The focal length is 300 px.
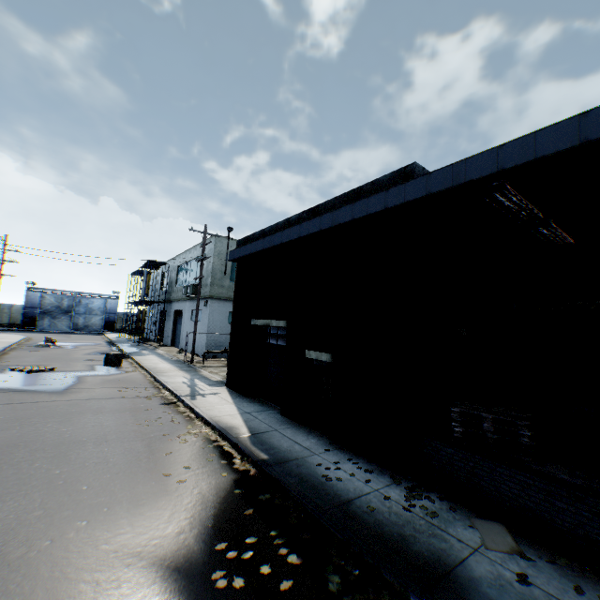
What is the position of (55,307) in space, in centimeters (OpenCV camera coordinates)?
(-3686, 106, 4528)

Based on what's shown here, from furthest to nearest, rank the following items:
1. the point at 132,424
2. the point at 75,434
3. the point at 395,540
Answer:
the point at 132,424
the point at 75,434
the point at 395,540

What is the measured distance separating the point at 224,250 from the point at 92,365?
477 inches

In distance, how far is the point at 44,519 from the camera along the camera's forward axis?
15.5 feet

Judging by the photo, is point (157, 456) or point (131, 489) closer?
point (131, 489)

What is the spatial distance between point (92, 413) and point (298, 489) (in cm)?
786

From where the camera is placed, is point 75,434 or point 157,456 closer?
point 157,456

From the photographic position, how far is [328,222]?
733 centimetres

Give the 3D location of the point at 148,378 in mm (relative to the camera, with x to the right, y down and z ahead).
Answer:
(-8028, 4151, 15906)

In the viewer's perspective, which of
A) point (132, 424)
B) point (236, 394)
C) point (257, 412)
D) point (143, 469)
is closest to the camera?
point (143, 469)

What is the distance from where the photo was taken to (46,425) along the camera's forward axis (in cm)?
855

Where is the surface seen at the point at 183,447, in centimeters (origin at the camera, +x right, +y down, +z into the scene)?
(-300, 380, 771)

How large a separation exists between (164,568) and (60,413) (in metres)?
8.09

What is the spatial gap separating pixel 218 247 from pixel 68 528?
21.5m

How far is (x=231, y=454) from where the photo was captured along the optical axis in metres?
7.53

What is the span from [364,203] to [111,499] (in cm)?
744

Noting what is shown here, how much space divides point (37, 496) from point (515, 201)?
32.2ft

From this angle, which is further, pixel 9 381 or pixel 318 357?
pixel 9 381

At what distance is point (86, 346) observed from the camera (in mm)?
28625

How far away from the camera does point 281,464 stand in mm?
6727

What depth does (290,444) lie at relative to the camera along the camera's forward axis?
788 centimetres

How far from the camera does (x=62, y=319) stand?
150ft

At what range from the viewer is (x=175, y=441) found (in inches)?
318
